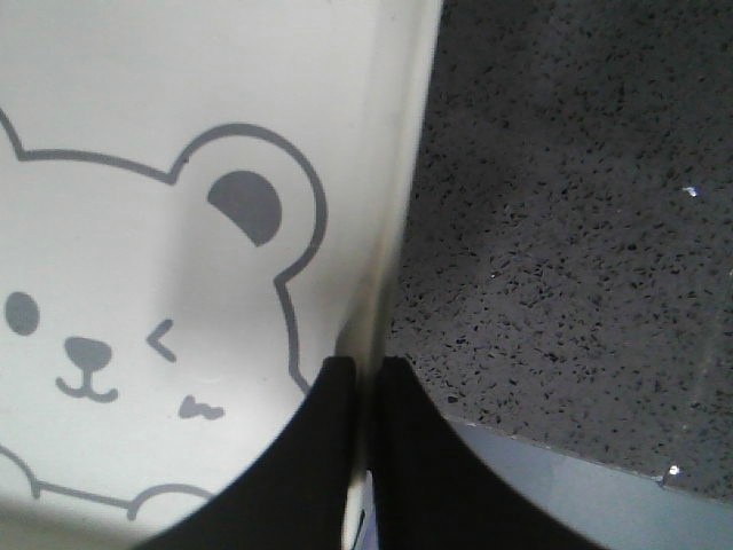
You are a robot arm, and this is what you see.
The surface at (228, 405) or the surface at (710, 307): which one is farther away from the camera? The surface at (710, 307).
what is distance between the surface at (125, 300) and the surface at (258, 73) Approx. 0.063m.
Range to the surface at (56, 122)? Approx. 0.134m.
